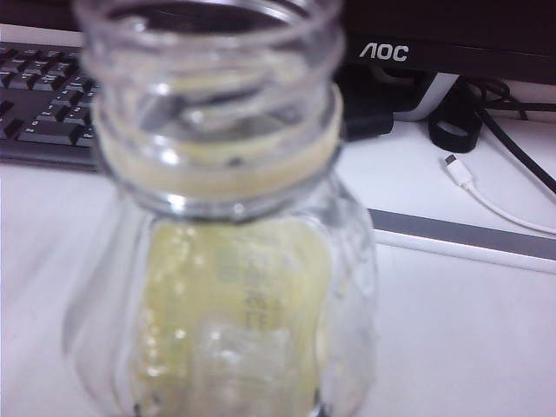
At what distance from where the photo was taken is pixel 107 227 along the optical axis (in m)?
0.235

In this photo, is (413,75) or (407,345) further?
(413,75)

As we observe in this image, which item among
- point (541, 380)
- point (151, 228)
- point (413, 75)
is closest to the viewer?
point (541, 380)

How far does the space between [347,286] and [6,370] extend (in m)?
0.167

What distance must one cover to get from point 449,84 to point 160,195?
0.197 meters

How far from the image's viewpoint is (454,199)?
256 mm

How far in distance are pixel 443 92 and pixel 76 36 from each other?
29.5 cm

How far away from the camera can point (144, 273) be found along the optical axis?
20.8 centimetres

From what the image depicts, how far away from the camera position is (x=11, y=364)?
0.594 feet

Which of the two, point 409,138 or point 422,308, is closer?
point 422,308

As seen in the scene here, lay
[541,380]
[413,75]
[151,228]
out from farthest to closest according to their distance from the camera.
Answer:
[413,75]
[151,228]
[541,380]

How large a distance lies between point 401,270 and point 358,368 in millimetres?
62

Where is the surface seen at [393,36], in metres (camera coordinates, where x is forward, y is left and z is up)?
(0.196, -0.054, 0.084)

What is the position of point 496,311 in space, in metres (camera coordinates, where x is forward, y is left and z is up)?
(0.204, -0.110, -0.054)

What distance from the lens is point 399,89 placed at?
0.939 feet

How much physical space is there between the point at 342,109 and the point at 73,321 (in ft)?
0.681

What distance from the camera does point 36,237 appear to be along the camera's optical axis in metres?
0.231

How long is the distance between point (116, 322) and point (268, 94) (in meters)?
0.178

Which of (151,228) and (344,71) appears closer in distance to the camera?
(151,228)

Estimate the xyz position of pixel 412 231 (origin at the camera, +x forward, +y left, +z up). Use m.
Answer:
(0.234, -0.076, -0.014)

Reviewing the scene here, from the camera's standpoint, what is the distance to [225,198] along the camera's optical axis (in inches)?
9.97

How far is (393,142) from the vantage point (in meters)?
0.294

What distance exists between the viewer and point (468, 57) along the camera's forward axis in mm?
196
